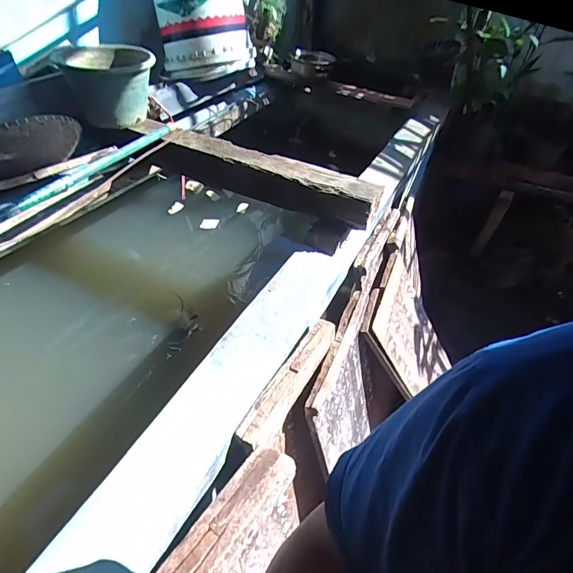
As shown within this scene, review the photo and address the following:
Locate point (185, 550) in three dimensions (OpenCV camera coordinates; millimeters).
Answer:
(-135, 351, 537)

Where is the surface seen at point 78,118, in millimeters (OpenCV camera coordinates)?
(-549, -443, 1069)

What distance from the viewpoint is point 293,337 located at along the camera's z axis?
793mm

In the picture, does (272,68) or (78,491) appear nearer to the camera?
(78,491)

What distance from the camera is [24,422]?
1531mm

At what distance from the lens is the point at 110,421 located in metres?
0.931

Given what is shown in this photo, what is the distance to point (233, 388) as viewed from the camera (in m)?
0.694

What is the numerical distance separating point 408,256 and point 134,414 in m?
0.994

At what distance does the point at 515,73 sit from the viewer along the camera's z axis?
5.207 feet

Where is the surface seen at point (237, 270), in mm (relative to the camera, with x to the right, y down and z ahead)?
(-219, -72, 1806)

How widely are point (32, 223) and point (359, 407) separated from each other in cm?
93.1

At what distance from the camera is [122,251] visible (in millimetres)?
1599

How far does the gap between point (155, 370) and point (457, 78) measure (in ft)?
4.886

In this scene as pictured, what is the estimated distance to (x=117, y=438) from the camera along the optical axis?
36.79 inches

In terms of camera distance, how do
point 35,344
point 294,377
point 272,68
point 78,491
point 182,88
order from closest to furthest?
point 294,377, point 78,491, point 182,88, point 35,344, point 272,68

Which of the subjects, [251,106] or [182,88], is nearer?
[182,88]

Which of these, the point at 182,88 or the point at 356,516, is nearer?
the point at 356,516

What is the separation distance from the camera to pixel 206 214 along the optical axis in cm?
152.5

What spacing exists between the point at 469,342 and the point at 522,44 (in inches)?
49.81

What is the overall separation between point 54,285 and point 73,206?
0.386m

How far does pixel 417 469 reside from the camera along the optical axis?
0.233 m

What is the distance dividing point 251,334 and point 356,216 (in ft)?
1.218

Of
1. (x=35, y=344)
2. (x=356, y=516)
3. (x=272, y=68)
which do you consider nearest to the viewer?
(x=356, y=516)
